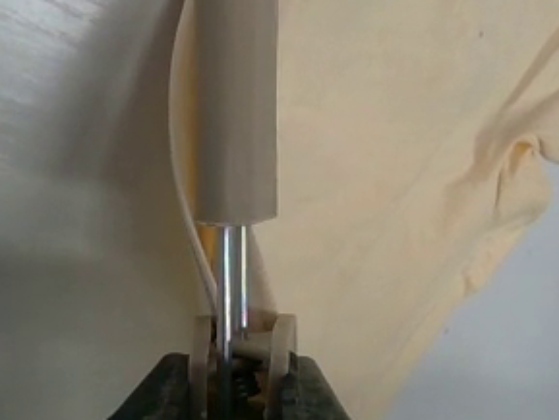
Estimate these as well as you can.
how far is the surface at (405, 337) from the surface at (498, 333) in real life
[centimetres] Tell me briefly.
Answer:
About 11.8 cm, straight-line.
Check whether the distance from the camera to the surface at (117, 310) is below 10 cm.
Answer:
No.
Range to the surface at (498, 333)? [centimetres] Answer in a sentence.
Answer:
It's 43.3 cm away.
which is deeper the surface at (103, 8) or the surface at (186, 260)
Tell me briefly.
Answer:
The surface at (186, 260), I'd say.
what's the real distance the surface at (117, 310) to the surface at (103, 8)
[centimetres] Answer in a sentence.
Answer:
They're about 8.4 cm apart.
